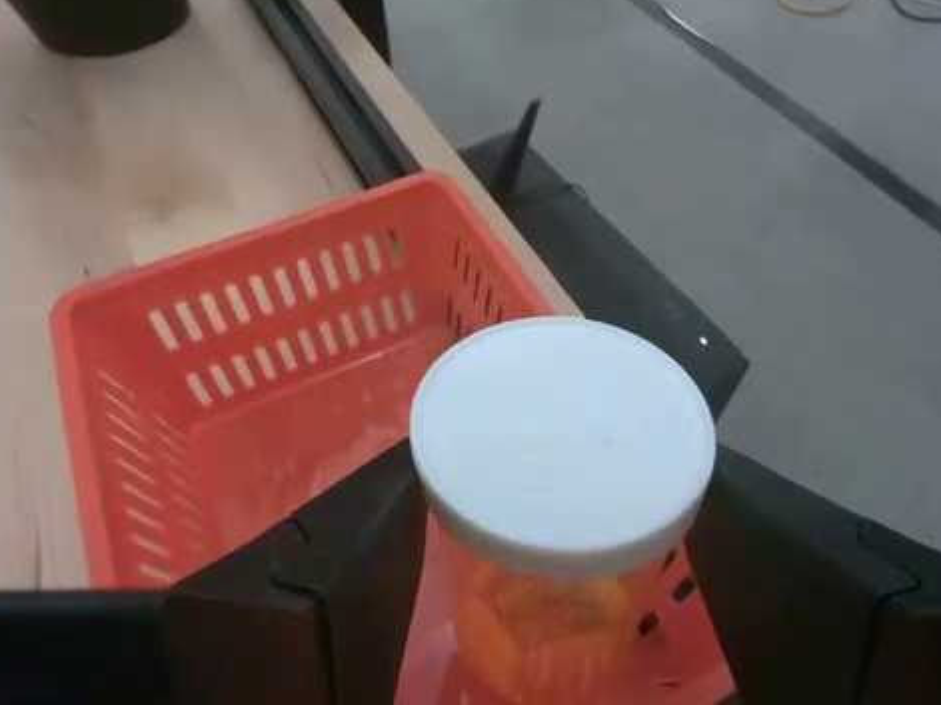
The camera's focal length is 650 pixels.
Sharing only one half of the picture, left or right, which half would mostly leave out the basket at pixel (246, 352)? right
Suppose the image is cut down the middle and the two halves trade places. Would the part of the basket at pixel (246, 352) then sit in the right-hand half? yes
